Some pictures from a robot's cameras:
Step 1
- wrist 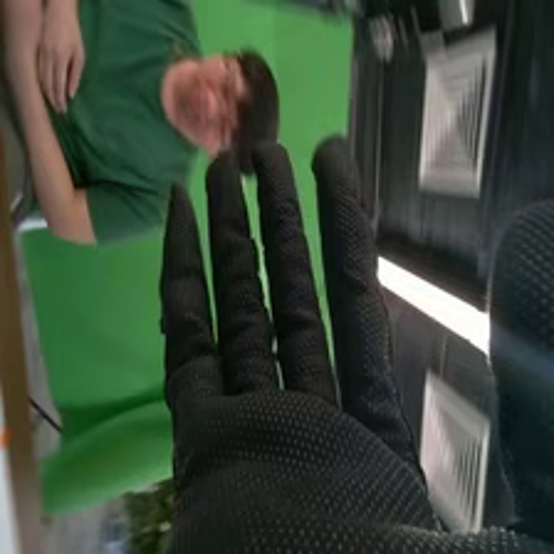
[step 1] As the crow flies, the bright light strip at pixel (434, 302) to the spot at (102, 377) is 1.73 m.
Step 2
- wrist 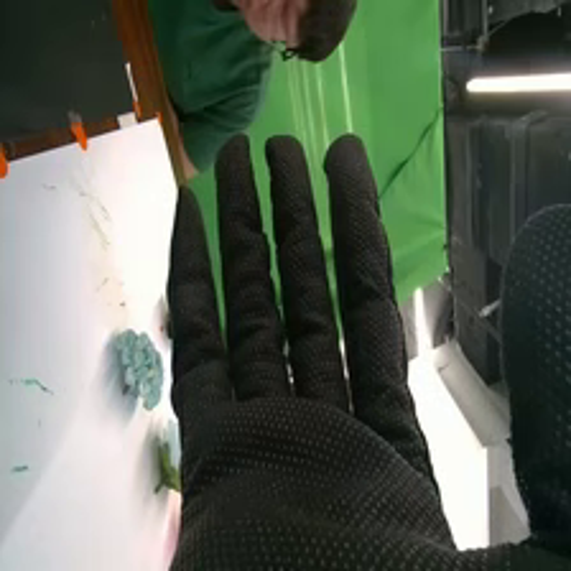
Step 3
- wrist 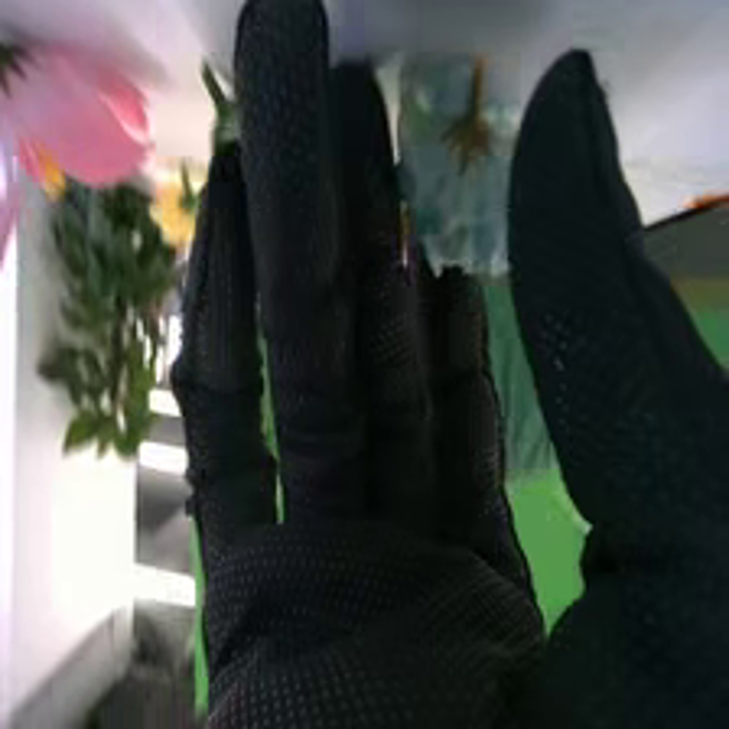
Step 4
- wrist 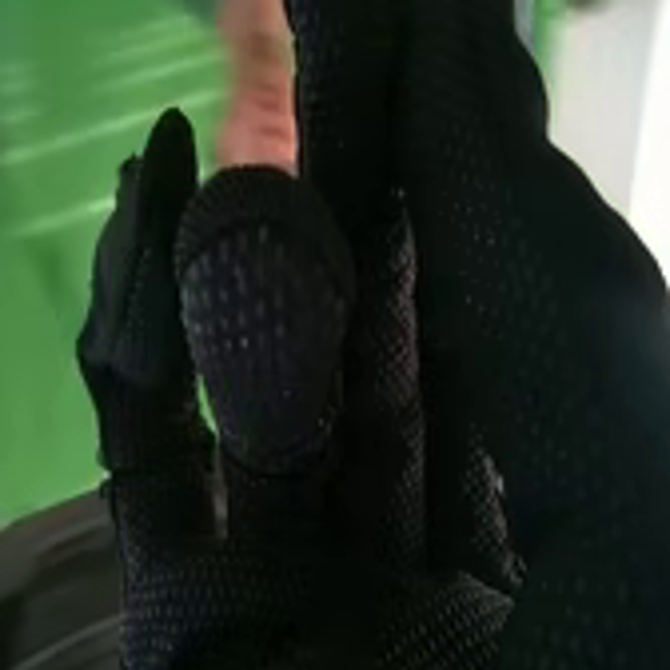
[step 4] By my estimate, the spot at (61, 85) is 0.93 m from the camera.
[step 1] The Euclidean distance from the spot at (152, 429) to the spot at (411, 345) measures 1.63 m.
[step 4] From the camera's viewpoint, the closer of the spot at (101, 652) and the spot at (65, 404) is the spot at (65, 404).
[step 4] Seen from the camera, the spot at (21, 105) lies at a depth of 0.91 m.
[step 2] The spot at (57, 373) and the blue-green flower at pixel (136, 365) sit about 0.05 m from each other.
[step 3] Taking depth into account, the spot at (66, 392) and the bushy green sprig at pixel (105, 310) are 0.40 m apart.
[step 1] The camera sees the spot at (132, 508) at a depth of 2.30 m.
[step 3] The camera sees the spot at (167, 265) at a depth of 2.38 m.
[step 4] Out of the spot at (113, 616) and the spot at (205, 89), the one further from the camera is the spot at (113, 616).
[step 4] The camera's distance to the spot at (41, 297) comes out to 1.02 m.
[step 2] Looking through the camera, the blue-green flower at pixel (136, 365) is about 0.22 m away.
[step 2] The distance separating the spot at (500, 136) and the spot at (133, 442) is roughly 2.23 m.
